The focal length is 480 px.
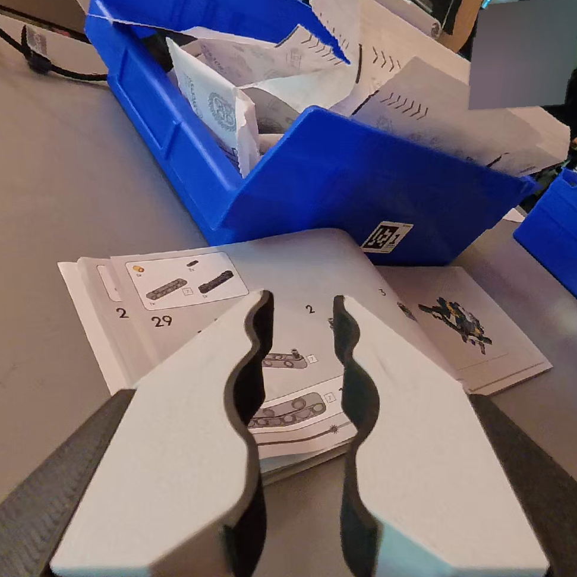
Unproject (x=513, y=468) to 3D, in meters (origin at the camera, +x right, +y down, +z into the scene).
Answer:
(0.037, 0.030, 0.074)

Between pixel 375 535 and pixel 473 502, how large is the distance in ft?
0.052

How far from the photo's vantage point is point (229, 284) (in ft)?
0.829

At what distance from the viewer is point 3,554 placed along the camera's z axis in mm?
63

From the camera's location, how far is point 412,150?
0.909 feet

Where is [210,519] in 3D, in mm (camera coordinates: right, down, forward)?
(-11, 34, 67)

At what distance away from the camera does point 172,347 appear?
211 mm

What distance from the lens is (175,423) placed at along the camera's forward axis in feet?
0.281

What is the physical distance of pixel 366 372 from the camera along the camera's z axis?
99 millimetres

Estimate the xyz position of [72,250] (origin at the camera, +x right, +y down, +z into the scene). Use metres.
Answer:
(-0.100, -0.016, 0.234)

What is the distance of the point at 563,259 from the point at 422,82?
0.483 metres

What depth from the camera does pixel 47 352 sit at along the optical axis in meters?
0.186

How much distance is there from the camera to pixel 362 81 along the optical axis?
0.245m

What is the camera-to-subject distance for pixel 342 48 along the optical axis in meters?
0.294

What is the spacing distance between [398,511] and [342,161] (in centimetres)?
21.5
